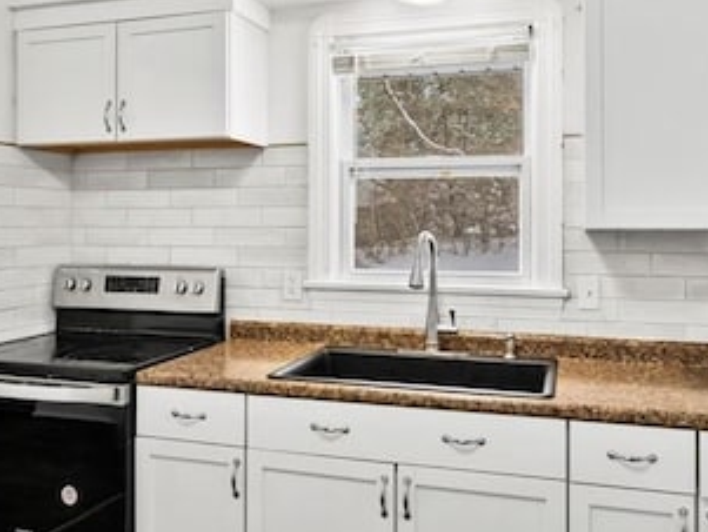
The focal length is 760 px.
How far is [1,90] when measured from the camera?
9.37ft

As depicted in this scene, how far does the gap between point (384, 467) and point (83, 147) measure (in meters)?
1.73

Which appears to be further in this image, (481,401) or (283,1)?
(283,1)

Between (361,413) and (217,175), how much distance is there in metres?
1.28

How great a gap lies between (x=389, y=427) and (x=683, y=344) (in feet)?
3.41

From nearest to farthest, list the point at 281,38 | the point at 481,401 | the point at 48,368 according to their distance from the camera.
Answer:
the point at 481,401 → the point at 48,368 → the point at 281,38

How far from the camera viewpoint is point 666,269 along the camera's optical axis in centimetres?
247

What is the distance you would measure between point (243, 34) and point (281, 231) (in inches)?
29.2

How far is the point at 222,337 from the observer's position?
297 centimetres

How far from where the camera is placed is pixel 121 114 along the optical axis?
9.08 ft

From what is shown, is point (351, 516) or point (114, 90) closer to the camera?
point (351, 516)

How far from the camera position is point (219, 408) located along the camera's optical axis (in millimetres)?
2289

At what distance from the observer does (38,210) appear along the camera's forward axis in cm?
305

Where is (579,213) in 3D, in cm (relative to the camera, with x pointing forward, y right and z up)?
(257, 76, 18)

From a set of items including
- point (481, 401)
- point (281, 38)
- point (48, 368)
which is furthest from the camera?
point (281, 38)

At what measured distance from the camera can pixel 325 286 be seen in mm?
2856

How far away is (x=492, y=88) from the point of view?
8.95ft

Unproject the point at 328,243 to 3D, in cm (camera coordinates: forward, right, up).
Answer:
(287, -10, 9)

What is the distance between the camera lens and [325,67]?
112 inches

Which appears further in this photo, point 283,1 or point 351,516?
point 283,1

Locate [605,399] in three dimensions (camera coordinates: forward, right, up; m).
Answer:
(2.02, 0.66, -0.35)

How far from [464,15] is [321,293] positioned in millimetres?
1134

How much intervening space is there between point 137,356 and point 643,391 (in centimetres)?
160
